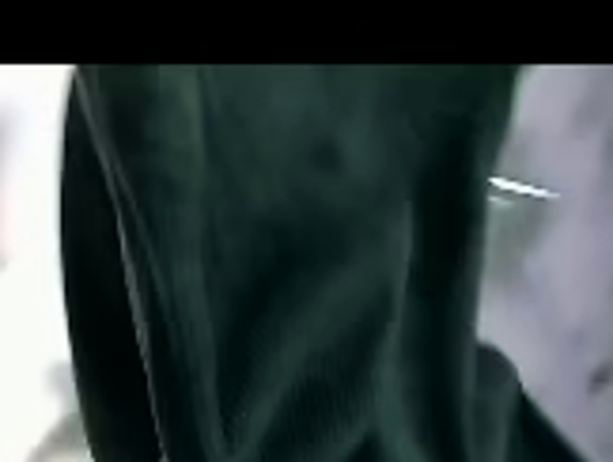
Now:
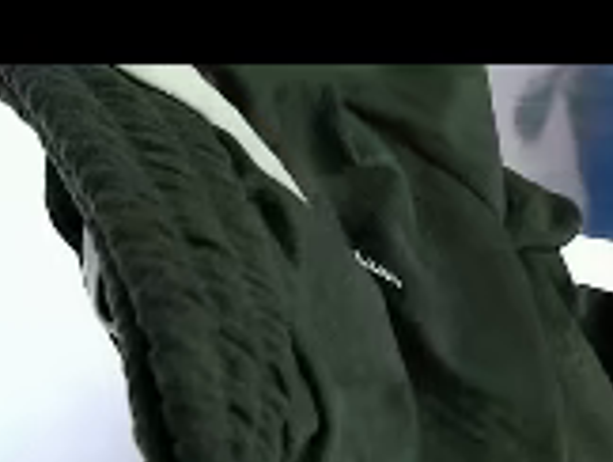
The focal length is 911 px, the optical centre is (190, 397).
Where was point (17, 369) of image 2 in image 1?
out of view
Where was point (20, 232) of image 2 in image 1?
out of view
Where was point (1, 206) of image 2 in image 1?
out of view
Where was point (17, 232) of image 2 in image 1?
out of view
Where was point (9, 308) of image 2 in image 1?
out of view
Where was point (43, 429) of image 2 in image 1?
out of view
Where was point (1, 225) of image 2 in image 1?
out of view
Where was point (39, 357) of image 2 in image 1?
out of view
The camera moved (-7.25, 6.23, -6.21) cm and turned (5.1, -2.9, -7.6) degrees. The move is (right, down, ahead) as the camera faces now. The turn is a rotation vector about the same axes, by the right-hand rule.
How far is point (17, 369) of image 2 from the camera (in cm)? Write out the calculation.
Same point in image 1: out of view, so can't triangulate
Depth by eye ≈ 33.6 cm
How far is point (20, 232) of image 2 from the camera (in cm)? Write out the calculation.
Same point in image 1: out of view, so can't triangulate
Depth by eye ≈ 33.2 cm
